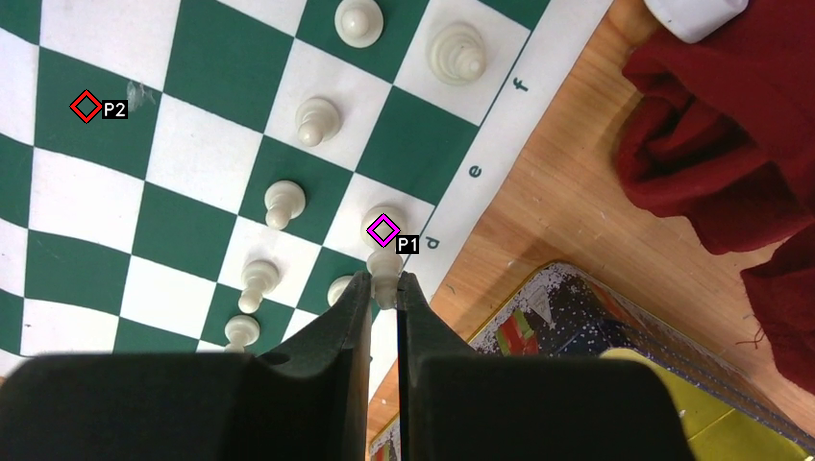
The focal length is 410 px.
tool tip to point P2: 4.9 in
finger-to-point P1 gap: 1.1 in
